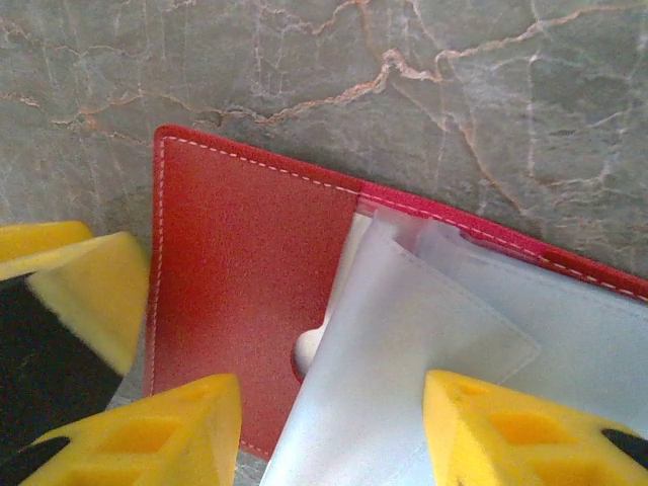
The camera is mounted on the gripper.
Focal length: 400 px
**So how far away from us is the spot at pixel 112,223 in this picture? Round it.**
16 centimeters or so.

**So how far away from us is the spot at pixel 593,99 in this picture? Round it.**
7 centimeters or so.

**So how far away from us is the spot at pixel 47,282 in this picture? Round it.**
9 centimeters or so.

